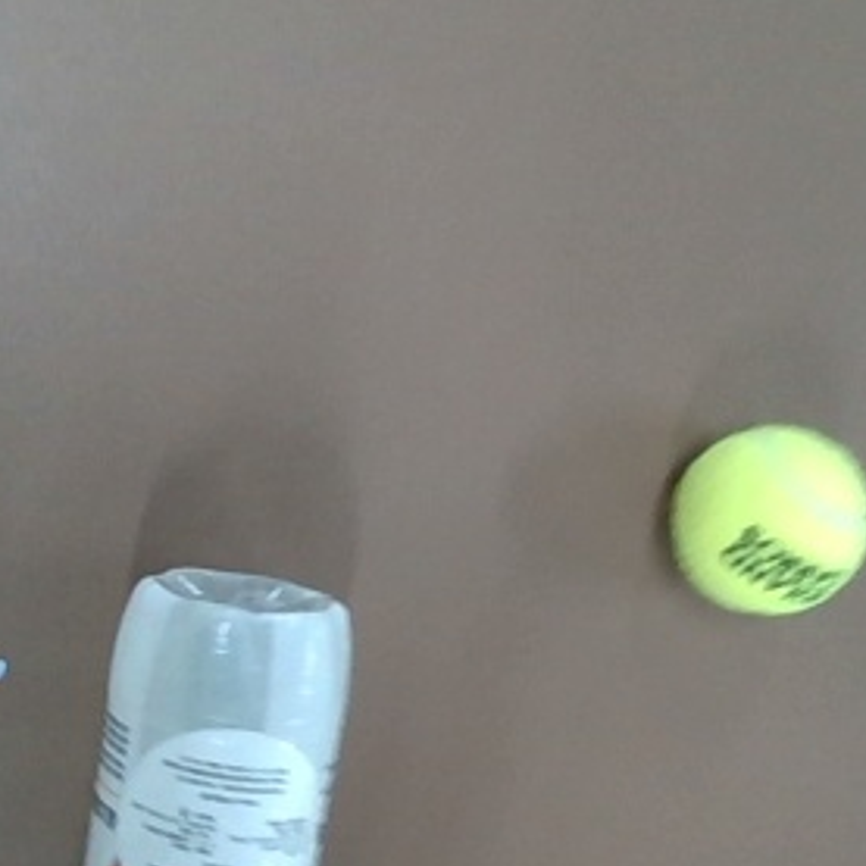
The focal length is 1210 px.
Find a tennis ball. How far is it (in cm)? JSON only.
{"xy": [773, 508], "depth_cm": 41.2}
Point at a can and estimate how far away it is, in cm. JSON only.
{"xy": [229, 673], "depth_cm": 35.8}
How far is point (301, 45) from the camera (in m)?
0.387
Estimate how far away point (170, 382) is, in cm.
39.7
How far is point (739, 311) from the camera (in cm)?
45.4
